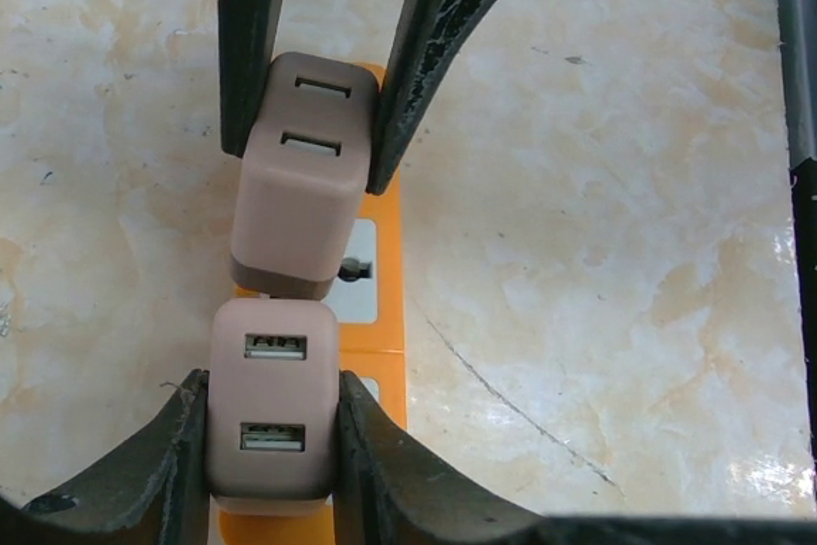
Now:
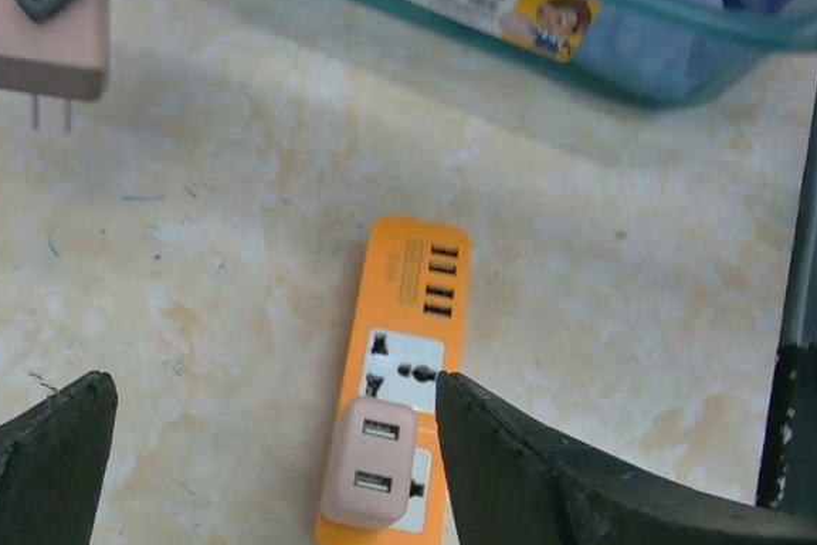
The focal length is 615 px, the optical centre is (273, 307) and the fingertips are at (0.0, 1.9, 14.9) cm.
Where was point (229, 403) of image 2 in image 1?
[80, 362]
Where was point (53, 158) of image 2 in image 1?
out of view
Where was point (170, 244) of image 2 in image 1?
out of view
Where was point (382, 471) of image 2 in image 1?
[286, 418]
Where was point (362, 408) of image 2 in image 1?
[239, 316]
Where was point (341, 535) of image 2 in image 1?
[251, 531]
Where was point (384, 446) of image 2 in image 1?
[284, 375]
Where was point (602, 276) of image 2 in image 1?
[561, 113]
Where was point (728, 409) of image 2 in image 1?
[749, 254]
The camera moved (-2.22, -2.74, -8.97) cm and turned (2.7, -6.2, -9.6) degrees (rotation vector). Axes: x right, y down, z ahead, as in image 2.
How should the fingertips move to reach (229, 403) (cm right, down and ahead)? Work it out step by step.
In image 1: (80, 362)
Lens distortion: small
With the camera's turn undone = (80, 362) rotated by (-2.7, 6.2, 9.6) degrees = (141, 363)
Disparity in x = 141 − 229 = -88 px
Pixels from centre = 141 − 273 = -132 px
Depth = (focal length × move right − pixels from centre × move ahead) ÷ disparity = (615 × (-2.22) − (-132) × (-8.97)) ÷ (-88) = (-1365.3 − 1184.04) ÷ (-88) = -2549.34 ÷ (-88) = 29.0 cm
Right of the camera = (x − centre x) × depth ÷ focal length = (229 − 273) × 29.0 ÷ 615 = -2.1 cm
Down from the camera = (y − centre y) × depth ÷ focal length = (403 − 307) × 29.0 ÷ 615 = 4.5 cm
Offset = (right, down, depth) − fingertips = (-2.1, 4.5, 29.0) − (0.0, 1.9, 14.9) = (-2.1, 2.6, 14.1) cm
Between the fingers? no
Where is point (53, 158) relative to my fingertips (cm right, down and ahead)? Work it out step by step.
In image 1: out of view, so can't triangulate
Depth by eye ≈ 35.4 cm
Right of the camera ≈ -12.8 cm
Down from the camera ≈ -8.7 cm
Offset = (right, down, depth) − fingertips = (-12.8, -8.7, 35.4) − (0.0, 1.9, 14.9) = (-12.8, -10.6, 20.5) cm
Between the fingers? no
